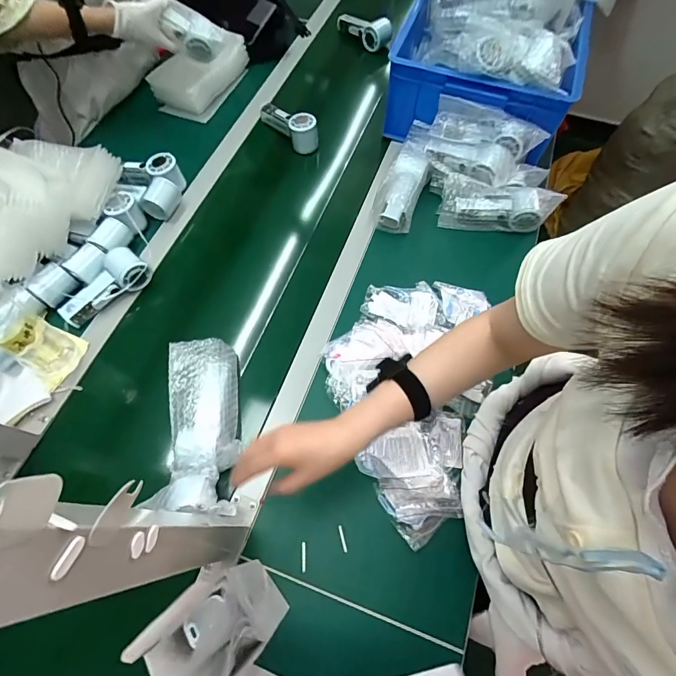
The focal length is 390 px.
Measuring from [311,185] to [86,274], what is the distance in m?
0.78

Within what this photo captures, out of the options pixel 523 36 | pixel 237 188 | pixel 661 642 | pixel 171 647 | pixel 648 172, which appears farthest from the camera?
pixel 648 172

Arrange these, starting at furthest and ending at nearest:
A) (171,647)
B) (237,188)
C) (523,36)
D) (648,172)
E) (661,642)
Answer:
(648,172) > (237,188) > (523,36) > (171,647) > (661,642)

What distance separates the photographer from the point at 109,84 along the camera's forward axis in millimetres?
814

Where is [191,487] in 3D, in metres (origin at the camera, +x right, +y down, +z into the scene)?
(-0.188, 0.192, 0.495)

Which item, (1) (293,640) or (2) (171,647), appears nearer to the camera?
(2) (171,647)

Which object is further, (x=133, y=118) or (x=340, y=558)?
(x=133, y=118)

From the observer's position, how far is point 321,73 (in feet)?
4.02

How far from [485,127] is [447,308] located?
0.35 meters

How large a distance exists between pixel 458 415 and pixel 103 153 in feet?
2.40

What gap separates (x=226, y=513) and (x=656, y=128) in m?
1.59

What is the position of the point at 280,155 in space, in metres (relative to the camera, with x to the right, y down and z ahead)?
(-0.155, -0.494, 1.048)

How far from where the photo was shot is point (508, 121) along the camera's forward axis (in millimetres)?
689

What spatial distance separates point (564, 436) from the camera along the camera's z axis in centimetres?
26.6

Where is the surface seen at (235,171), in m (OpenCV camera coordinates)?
(-0.286, -0.466, 1.082)

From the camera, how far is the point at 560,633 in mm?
369

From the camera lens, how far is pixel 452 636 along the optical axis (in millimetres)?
474

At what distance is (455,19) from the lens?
71.2cm

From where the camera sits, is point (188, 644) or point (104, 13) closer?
point (188, 644)

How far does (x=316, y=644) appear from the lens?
46.6 cm

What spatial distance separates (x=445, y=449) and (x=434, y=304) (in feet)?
0.79

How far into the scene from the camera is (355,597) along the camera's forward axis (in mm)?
491

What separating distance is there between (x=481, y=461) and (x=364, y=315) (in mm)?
283
